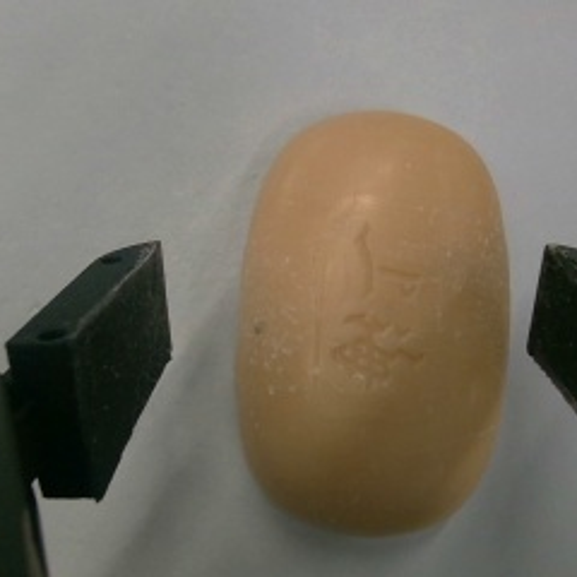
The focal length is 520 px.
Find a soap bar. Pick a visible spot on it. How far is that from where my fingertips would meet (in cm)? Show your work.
Where the fingertips would meet: pixel (340, 266), depth ≈ 10.8 cm
Soap bar: pixel (371, 352), depth ≈ 10.2 cm
Ahead = object depth − fingertip depth = 10.2 − 10.8 = -0.6 cm
Right of the fingertips ≈ 0.6 cm
Down from the fingertips ≈ 1.7 cm
Total distance = √(ahead² + right² + down²) = √((-0.6)² + 0.6² + 1.7²) = 1.9 cm
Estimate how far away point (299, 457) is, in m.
0.10
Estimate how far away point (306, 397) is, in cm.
10.3
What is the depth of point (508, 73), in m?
0.14
